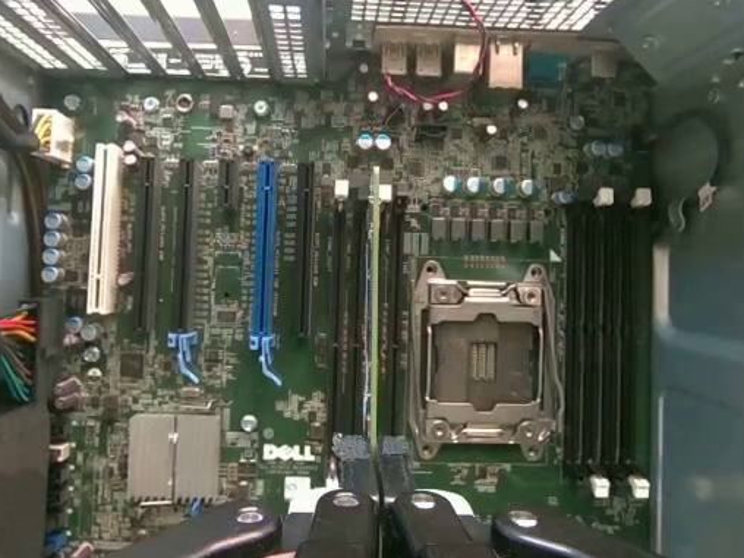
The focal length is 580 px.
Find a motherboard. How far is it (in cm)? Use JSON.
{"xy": [336, 258], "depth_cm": 30.2}
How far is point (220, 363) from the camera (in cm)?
29.9
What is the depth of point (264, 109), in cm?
30.6
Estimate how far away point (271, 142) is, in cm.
30.6
